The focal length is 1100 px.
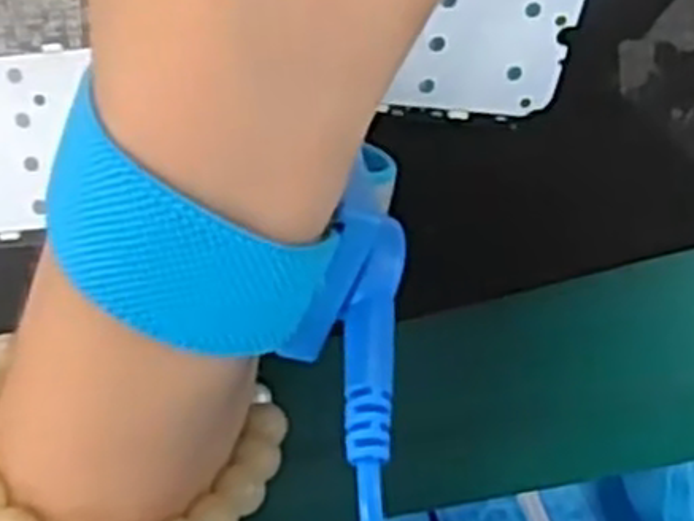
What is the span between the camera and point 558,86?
0.200m

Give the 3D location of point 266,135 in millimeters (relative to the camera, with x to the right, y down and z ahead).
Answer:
(-9, -15, 129)

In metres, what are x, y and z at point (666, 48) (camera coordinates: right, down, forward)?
(0.060, -0.040, 0.200)

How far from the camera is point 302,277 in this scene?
0.150 meters

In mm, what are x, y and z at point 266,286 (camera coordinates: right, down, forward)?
(-11, 3, 148)

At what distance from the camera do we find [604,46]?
0.660 ft

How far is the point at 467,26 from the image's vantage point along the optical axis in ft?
0.622

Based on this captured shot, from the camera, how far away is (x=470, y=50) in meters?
0.193

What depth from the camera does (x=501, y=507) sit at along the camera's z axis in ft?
1.261

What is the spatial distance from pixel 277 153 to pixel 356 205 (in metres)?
0.021

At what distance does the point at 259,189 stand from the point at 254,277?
1.7 cm

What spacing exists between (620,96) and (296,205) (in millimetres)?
90

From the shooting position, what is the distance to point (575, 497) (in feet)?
1.265

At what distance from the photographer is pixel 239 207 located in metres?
0.135

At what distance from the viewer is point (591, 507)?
1.265 ft
